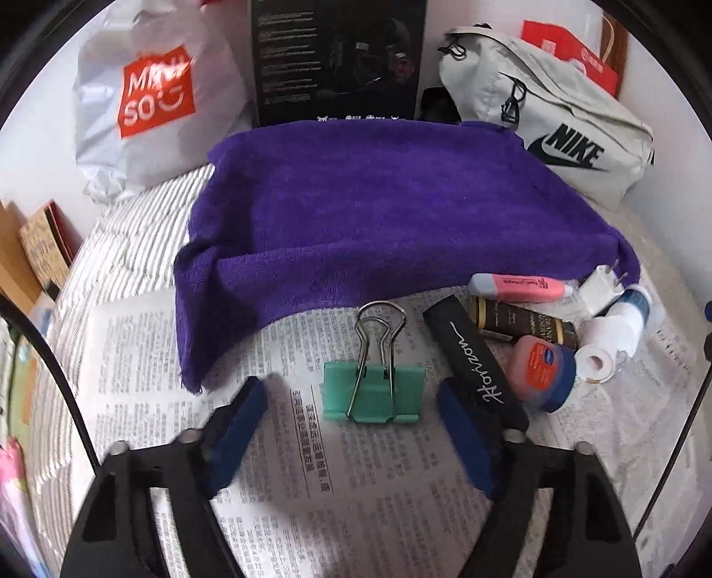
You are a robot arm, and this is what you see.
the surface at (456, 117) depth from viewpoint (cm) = 34.3
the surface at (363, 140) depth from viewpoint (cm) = 24.8
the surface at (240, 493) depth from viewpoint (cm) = 9.0
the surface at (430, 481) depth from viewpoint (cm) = 9.6
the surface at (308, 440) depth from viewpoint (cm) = 10.7
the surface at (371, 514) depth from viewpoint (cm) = 8.8
